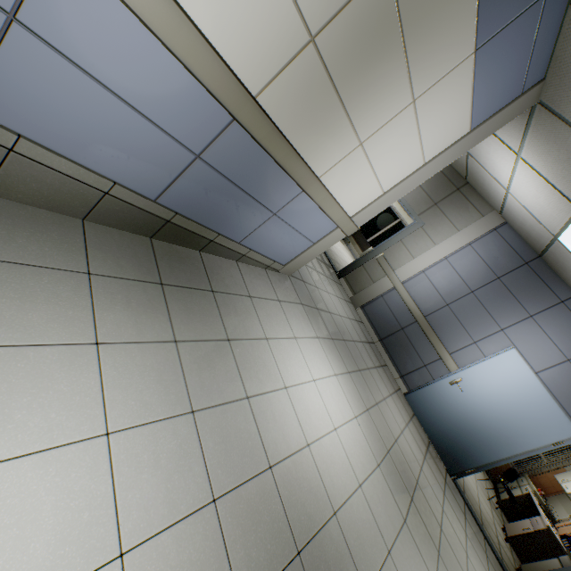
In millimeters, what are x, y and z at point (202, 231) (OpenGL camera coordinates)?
(-763, 499, -2639)

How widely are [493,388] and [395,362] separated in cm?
165

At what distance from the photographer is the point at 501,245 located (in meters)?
5.36

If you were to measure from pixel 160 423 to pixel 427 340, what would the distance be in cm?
537

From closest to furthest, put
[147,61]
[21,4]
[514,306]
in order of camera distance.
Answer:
[21,4], [147,61], [514,306]

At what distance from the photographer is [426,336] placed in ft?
18.5

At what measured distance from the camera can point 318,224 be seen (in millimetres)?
3316

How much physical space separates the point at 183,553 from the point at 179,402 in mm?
722

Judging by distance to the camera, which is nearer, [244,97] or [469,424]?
[244,97]

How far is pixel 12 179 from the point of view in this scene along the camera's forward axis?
5.45 ft

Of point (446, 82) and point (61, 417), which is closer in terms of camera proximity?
point (61, 417)

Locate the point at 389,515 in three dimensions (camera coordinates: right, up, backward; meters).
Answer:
(0.98, -2.16, -2.68)

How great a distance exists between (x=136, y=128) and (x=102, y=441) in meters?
1.73

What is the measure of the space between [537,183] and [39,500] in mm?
5529

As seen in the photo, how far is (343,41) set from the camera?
1.75 metres

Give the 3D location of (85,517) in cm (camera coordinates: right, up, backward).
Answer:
(-85, -99, -121)

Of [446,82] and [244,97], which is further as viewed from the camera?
[446,82]

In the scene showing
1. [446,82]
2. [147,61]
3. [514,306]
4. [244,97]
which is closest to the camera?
[147,61]

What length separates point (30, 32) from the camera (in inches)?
48.4

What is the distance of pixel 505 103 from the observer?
2.80m

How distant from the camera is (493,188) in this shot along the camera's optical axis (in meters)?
4.99

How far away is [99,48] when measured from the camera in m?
1.35

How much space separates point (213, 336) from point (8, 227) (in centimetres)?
144
